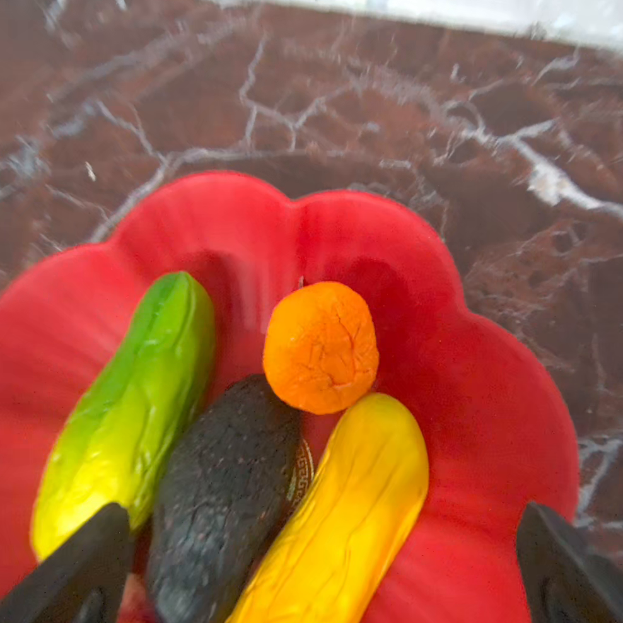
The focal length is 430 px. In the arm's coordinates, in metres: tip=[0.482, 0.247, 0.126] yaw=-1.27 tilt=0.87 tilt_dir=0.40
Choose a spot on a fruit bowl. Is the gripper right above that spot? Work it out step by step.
Fruit bowl: pixel (219, 226)
Where the gripper would land: (336, 502)
Gap right in the image: about -0.056 m
Gap up in the image: about 0.115 m
Image right, in the arm's axes = (cos(yaw), sin(yaw)) = (cos(-1.27), sin(-1.27)) = (0.296, -0.955)
Image up, in the arm's axes = (-sin(yaw), cos(yaw)) = (0.955, 0.296)
Move = gap right * image right + gap up * image up = -0.056 * (0.296, -0.955) + 0.115 * (0.955, 0.296) = (0.093, 0.088) m
Target = tip + move = (0.482, 0.247) + (0.093, 0.088) = (0.575, 0.335) m
Length of the move = sqrt(0.093^2 + 0.088^2) = 0.128 m
Lined up (within 0.02 m)? 0.128 >= 0.02, so no
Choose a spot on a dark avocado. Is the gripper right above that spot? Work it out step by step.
Dark avocado: pixel (219, 504)
Where the gripper would land: (336, 502)
Gap right in the image: about -0.043 m
Gap up in the image: about 0.000 m
Image right, in the arm's axes = (cos(yaw), sin(yaw)) = (cos(-1.27), sin(-1.27)) = (0.296, -0.955)
Image up, in the arm's axes = (-sin(yaw), cos(yaw)) = (0.955, 0.296)
Move = gap right * image right + gap up * image up = -0.043 * (0.296, -0.955) + 0.000 * (0.955, 0.296) = (-0.013, 0.041) m
Target = tip + move = (0.482, 0.247) + (-0.013, 0.041) = (0.469, 0.288) m
Length of the move = sqrt((-0.013)^2 + 0.041^2) = 0.043 m
Lined up (within 0.02 m)? 0.043 >= 0.02, so no
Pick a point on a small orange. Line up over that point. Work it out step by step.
Small orange: pixel (320, 342)
Where the gripper would land: (336, 502)
Gap right in the image: about -0.004 m
Gap up in the image: about 0.052 m
Image right, in the arm's axes = (cos(yaw), sin(yaw)) = (cos(-1.27), sin(-1.27)) = (0.296, -0.955)
Image up, in the arm's axes = (-sin(yaw), cos(yaw)) = (0.955, 0.296)
Move = gap right * image right + gap up * image up = -0.004 * (0.296, -0.955) + 0.052 * (0.955, 0.296) = (0.048, 0.019) m
Target = tip + move = (0.482, 0.247) + (0.048, 0.019) = (0.530, 0.266) m
Length of the move = sqrt(0.048^2 + 0.019^2) = 0.052 m
Lined up already (within 0.02 m)? 0.052 >= 0.02, so no
